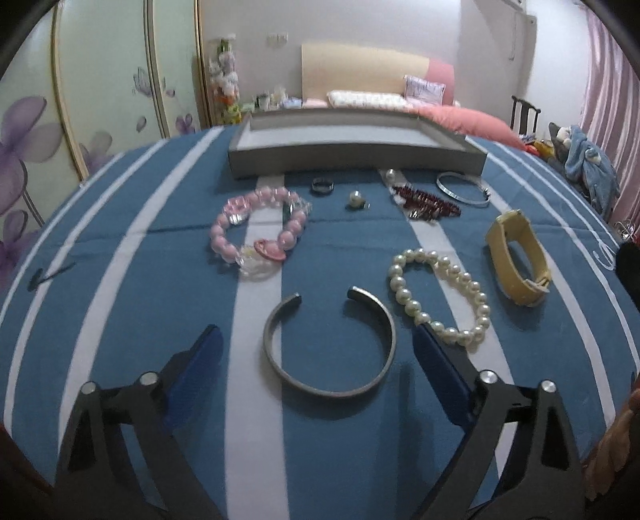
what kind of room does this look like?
a bedroom
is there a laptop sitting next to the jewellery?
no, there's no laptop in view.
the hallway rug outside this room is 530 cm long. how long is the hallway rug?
530 cm
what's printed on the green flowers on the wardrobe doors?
the flowers are purple, with no print visible
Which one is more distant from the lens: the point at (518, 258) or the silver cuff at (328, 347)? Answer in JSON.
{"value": "point at (518, 258)"}
